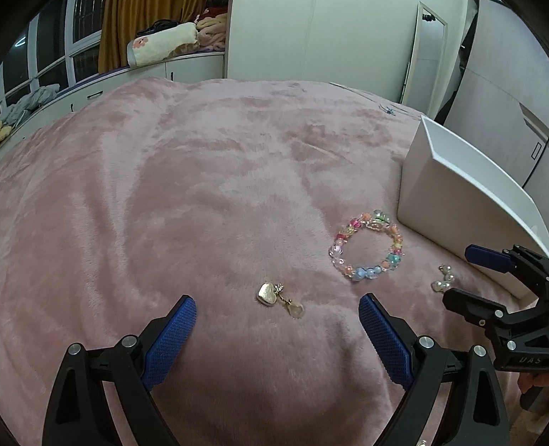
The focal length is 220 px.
Looking at the gold heart earring near (x=279, y=296) and the pink plush blanket near (x=167, y=192), the camera sits closer to the gold heart earring.
The distance from the camera to the point at (x=346, y=181) comes out to 243 millimeters.
Depth comparison of the point at (x=317, y=170) and the point at (x=387, y=148): the farther is the point at (x=387, y=148).
The camera is separated from the point at (x=191, y=316) by 102 millimeters.
When the point at (x=344, y=175) and the point at (x=363, y=251) are compared by camera distance, the farther is the point at (x=344, y=175).
